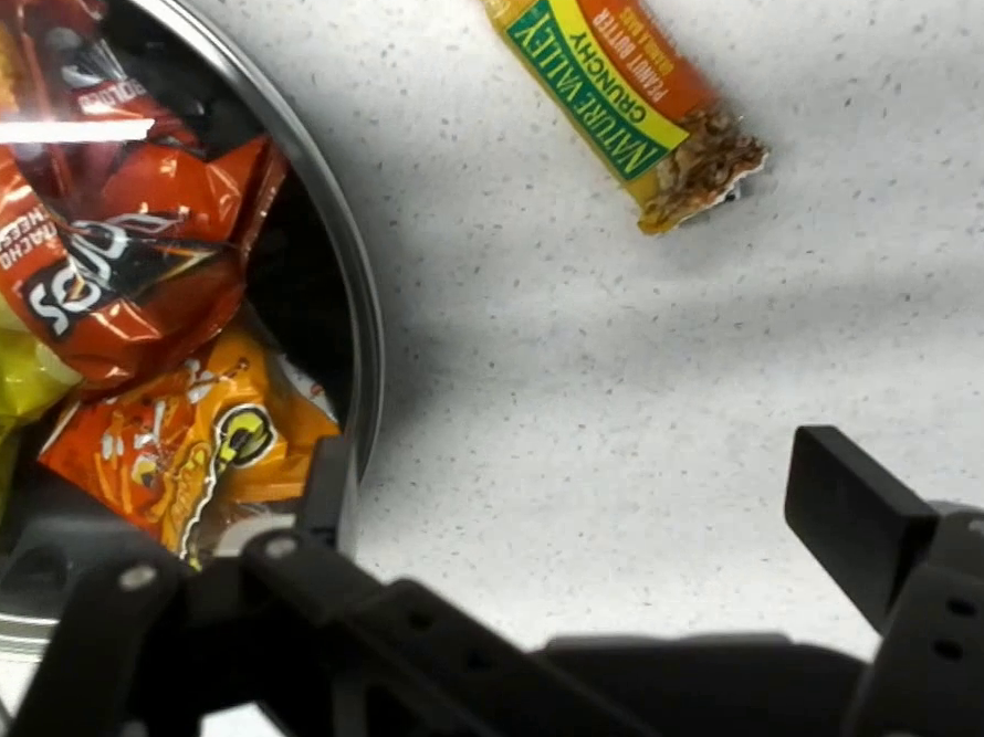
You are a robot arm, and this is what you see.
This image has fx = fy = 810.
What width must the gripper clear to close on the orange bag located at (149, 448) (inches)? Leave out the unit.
2.3

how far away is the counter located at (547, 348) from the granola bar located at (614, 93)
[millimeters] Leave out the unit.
107

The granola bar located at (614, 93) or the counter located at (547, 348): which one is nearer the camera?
granola bar

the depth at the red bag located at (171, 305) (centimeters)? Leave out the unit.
26.5

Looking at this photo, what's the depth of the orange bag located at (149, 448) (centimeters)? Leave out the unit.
28.6

